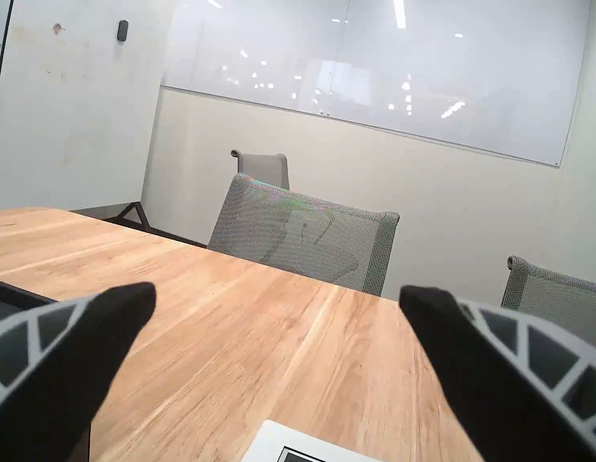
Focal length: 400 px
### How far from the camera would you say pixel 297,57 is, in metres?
2.52

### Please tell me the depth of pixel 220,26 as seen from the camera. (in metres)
2.63

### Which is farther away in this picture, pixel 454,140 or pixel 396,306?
pixel 454,140

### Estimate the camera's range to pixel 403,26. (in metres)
2.32

